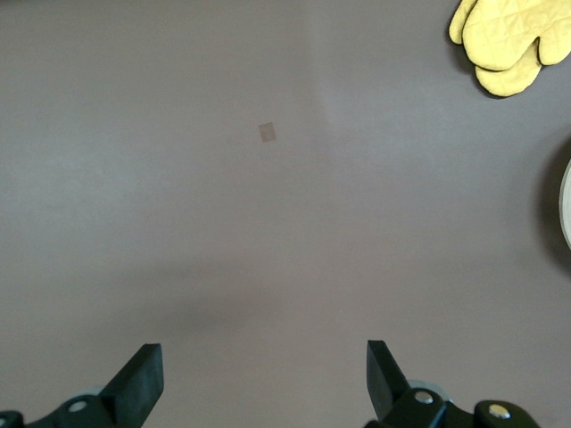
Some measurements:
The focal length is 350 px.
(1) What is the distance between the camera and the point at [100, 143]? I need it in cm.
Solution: 58 cm
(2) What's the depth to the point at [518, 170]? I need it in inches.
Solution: 23 in
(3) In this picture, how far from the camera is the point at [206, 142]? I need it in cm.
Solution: 58 cm
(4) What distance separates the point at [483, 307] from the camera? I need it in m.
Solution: 0.59 m
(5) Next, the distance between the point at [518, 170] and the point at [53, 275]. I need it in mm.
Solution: 821 mm
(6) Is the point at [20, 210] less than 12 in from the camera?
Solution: no
